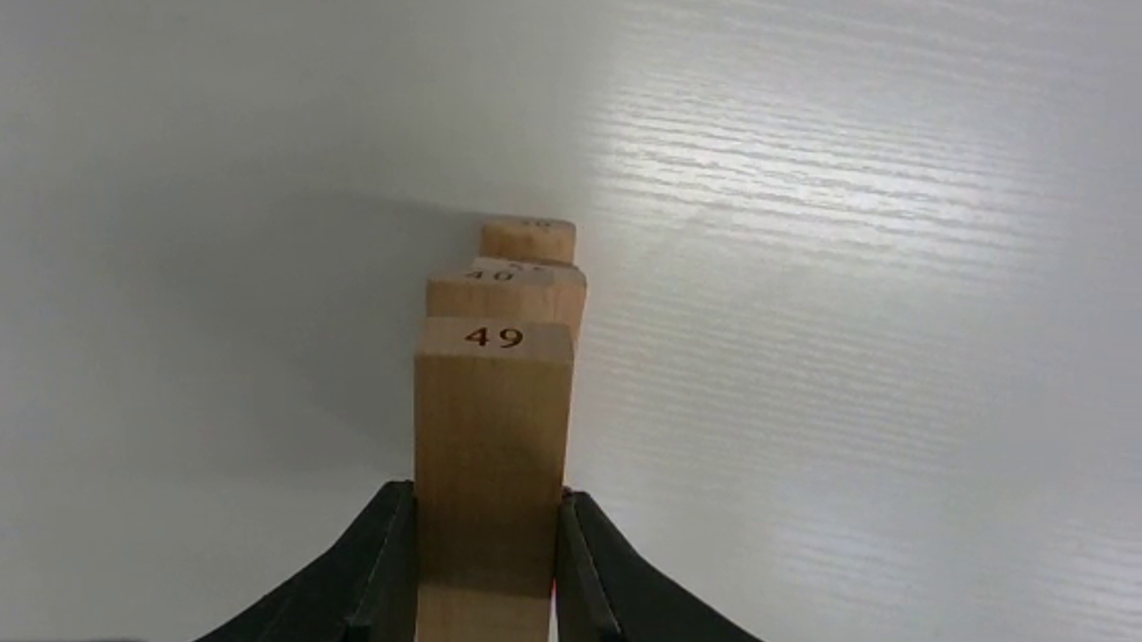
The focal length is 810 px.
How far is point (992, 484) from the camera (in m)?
0.237
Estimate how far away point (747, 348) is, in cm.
22.7
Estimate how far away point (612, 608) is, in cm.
8.8
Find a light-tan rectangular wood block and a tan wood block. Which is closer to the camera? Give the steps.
Light-tan rectangular wood block: at (490, 373), depth ≈ 12.1 cm
Tan wood block: at (513, 291), depth ≈ 15.9 cm
Depths: 12.1 < 15.9
Closer: light-tan rectangular wood block
